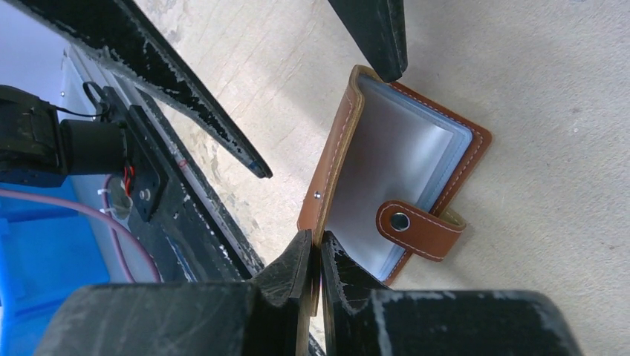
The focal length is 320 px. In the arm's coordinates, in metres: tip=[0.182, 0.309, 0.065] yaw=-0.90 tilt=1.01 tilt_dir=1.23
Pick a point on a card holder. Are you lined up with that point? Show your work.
Card holder: pixel (425, 231)
Spot straight below the gripper: (354, 230)
Gap right in the image ≈ 0.038 m
Gap up in the image ≈ 0.003 m
Image right, in the arm's axes = (cos(yaw), sin(yaw)) = (cos(-0.90), sin(-0.90)) = (0.622, -0.783)
Image up, in the arm's axes = (-sin(yaw), cos(yaw)) = (0.783, 0.622)
Move = gap right · image right + gap up · image up = 0.038 · (0.622, -0.783) + 0.003 · (0.783, 0.622) = (0.026, -0.028) m
New position = tip + move = (0.182, 0.309) + (0.026, -0.028) = (0.208, 0.281) m
Length of the move = √(0.026² + (-0.028)²) = 0.038 m
Lined up (within 0.02 m)? 0.038 ≥ 0.02, so no
